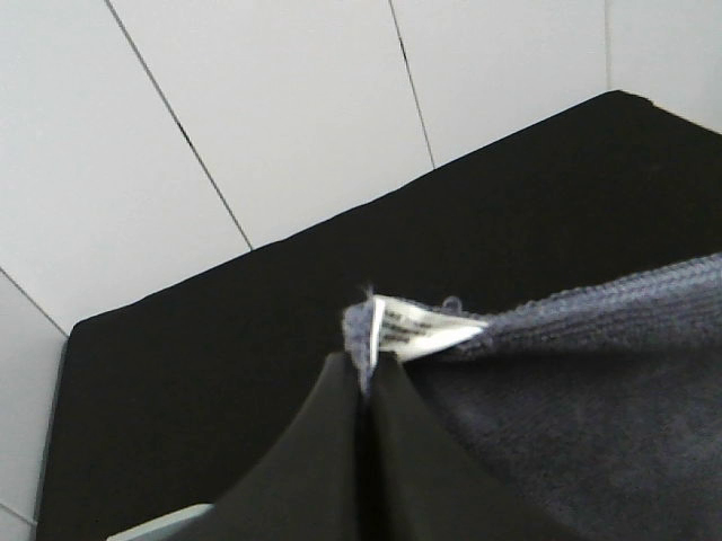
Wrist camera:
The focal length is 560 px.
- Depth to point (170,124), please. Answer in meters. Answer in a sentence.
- The depth is 0.859 metres.
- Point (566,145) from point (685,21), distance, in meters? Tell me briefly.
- About 0.378 metres, straight-line.
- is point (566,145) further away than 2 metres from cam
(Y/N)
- N
